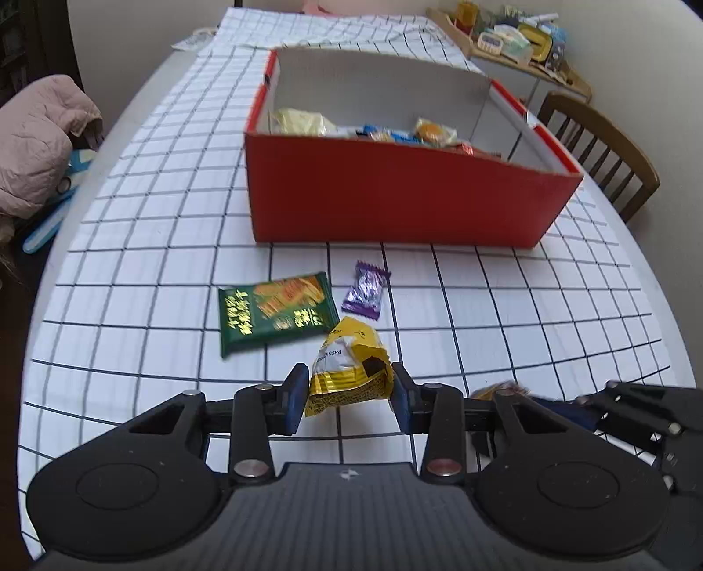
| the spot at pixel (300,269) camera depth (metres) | 0.26 |
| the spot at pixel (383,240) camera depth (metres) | 0.28 |
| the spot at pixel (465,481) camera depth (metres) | 0.06 |
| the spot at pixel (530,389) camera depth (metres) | 0.23 |
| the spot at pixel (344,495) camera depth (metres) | 0.05 |
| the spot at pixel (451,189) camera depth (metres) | 0.23 |
